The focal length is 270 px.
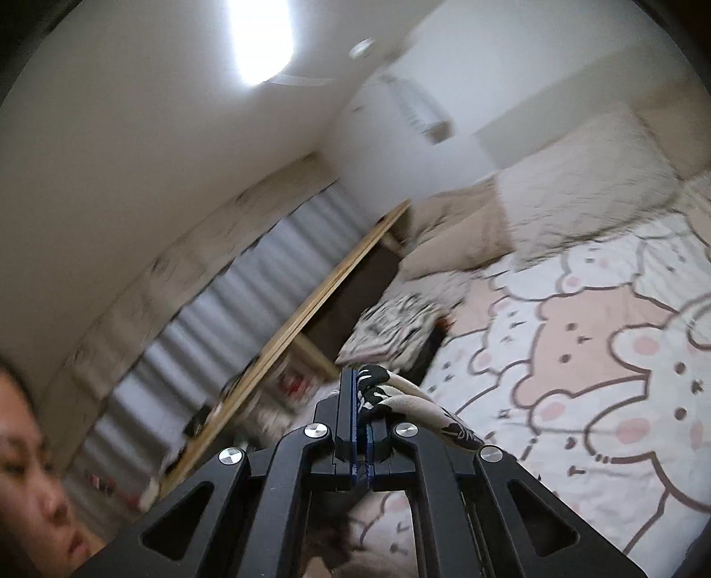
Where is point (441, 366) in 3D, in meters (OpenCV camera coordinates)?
(0.245, 0.182, 0.760)

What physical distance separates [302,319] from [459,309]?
1.866 ft

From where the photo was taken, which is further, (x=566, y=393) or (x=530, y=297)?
(x=530, y=297)

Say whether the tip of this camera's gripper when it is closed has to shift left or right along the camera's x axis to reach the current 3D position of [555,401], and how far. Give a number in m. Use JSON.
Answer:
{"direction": "right", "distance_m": 0.366}

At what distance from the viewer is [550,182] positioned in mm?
660

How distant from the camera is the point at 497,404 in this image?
1.627 ft

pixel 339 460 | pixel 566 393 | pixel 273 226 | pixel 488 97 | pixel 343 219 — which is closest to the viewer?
pixel 339 460

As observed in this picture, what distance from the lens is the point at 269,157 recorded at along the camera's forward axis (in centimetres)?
120.1

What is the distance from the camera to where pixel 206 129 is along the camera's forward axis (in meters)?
0.653

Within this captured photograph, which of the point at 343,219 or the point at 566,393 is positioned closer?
the point at 566,393

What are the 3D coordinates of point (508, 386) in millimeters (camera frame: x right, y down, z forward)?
(328, 181, 513)

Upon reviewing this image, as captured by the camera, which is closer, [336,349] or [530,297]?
[530,297]

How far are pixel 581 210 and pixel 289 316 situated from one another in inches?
50.56

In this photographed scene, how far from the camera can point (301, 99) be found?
3.002 ft

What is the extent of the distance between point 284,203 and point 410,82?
94.2cm

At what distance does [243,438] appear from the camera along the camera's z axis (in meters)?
0.849

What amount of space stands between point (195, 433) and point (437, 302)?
3.218ft

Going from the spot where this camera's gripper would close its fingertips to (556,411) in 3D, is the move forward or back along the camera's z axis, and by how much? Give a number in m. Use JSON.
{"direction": "forward", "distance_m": 0.240}

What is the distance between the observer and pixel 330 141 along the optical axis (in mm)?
1479

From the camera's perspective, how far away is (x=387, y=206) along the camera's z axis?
1644 mm

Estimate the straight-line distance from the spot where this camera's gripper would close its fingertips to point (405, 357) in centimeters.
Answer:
62.6

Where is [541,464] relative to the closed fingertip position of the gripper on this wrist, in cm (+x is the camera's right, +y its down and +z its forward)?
(30.0, 22.8, 18.5)

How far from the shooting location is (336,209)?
1.614m

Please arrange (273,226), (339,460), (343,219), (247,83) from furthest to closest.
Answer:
1. (343,219)
2. (273,226)
3. (247,83)
4. (339,460)

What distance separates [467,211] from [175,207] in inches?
47.76

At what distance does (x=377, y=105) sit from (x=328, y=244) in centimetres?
84.4

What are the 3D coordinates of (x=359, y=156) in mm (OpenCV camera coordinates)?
(8, -888, 1471)
